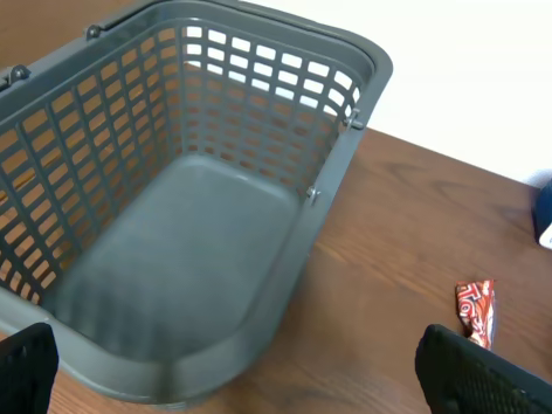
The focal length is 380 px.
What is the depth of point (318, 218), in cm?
25.5
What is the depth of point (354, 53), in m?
0.427
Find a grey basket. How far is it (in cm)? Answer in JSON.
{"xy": [116, 181], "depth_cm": 51.5}
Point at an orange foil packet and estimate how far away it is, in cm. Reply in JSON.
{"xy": [474, 292], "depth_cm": 50.3}
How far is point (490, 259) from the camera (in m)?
0.577
